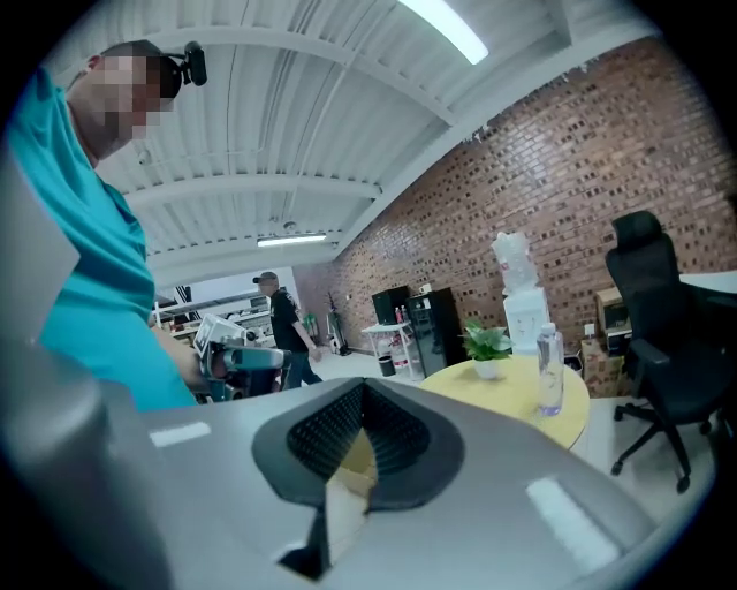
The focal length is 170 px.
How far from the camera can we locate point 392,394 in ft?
0.274

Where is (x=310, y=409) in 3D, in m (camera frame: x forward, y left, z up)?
(0.066, 0.025, -0.052)

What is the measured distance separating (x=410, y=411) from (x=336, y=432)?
4.2 centimetres

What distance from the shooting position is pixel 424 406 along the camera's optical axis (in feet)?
0.227

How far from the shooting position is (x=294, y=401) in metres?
0.067

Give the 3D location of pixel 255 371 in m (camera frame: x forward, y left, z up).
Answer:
(0.225, 0.172, -0.124)

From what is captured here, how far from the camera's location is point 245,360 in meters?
0.214

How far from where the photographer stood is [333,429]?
0.075 metres

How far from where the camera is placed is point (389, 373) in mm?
3139

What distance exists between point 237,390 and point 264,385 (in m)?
0.043

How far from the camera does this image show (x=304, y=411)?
6.3cm

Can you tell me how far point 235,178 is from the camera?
1.944m

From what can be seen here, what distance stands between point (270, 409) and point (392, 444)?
0.211 feet

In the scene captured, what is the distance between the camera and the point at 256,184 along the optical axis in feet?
6.948

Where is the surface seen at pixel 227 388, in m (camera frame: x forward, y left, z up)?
(0.209, 0.221, -0.155)
